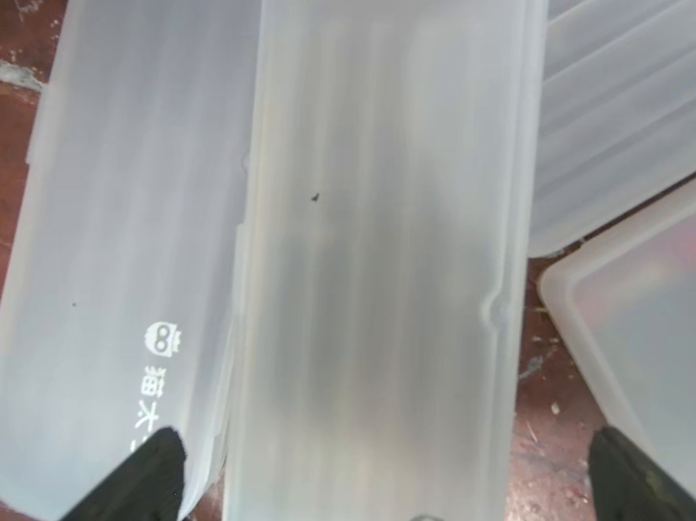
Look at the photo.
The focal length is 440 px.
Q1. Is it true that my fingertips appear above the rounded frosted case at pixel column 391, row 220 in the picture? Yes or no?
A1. No.

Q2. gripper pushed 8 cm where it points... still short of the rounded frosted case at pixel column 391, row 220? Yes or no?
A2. No.

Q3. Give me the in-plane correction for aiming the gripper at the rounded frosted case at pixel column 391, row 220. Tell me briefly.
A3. Go 0.1 cm to the right and 3.3 cm up.

